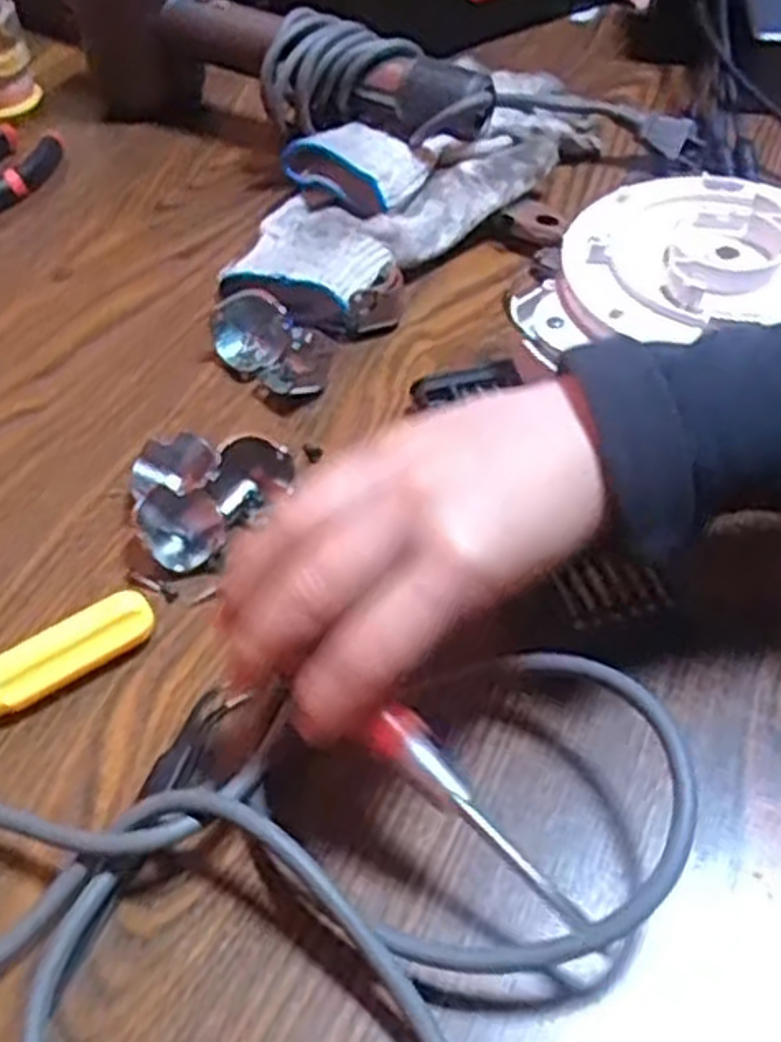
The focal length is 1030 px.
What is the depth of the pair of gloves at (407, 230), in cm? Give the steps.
Edges: (220, 293), (525, 112)
True size ≈ 19.9 cm
Size in the image = sqrt((525 - 220)^2 + (293 - 112)^2) = 355 px
Depth = focal length * true size / size in the image = 1030 * 19.9 / 355 = 57.7 cm
